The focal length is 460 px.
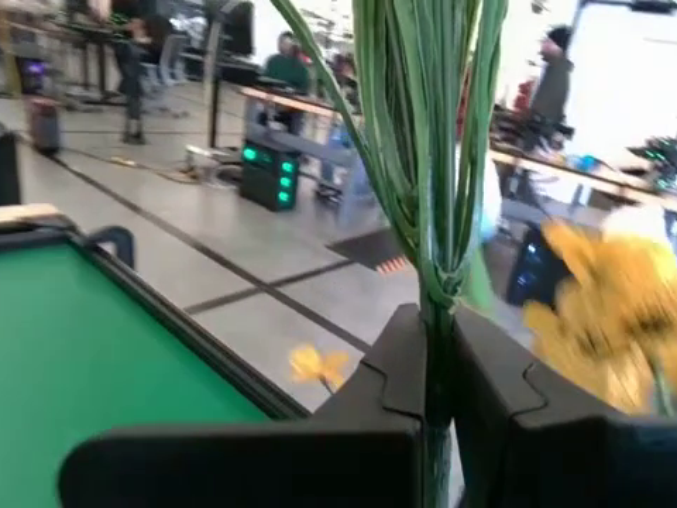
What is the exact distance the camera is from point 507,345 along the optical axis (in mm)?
79

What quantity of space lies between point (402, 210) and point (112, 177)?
14.111 ft

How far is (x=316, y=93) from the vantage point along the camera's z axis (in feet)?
12.568

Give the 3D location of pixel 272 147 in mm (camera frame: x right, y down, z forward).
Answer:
(-513, -851, 3702)

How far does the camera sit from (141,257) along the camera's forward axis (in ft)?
8.814

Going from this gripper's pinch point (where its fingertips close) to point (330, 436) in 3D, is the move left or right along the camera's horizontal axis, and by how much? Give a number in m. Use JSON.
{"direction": "left", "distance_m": 0.021}

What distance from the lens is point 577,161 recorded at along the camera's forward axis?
111.86 inches

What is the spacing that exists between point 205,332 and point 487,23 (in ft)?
1.640

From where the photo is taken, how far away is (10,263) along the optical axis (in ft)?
2.179

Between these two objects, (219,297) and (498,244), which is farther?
(498,244)

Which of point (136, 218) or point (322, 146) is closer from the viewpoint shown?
point (136, 218)

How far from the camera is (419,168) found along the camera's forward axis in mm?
95

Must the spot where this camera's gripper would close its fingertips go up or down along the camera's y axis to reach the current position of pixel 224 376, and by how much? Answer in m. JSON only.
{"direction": "down", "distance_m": 0.110}

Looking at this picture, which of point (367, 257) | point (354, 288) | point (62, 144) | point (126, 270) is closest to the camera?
point (126, 270)

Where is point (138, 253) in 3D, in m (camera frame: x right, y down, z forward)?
(-1.141, -0.005, 2.739)

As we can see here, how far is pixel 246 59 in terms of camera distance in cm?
407.4

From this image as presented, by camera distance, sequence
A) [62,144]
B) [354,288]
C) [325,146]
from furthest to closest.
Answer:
[62,144], [325,146], [354,288]

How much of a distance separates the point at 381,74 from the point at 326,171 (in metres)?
4.052

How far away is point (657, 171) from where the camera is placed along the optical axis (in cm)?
259.4

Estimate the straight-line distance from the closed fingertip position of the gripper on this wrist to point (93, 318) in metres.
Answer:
0.558

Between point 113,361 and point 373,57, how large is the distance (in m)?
0.494

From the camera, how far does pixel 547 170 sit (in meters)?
2.658

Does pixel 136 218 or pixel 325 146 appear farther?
pixel 325 146

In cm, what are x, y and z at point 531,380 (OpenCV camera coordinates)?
(2.9, 1.9, 6.6)

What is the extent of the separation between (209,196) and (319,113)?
1155 millimetres

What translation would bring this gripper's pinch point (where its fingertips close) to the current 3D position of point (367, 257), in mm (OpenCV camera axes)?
(184, 5, 3023)

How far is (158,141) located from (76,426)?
5.239 metres
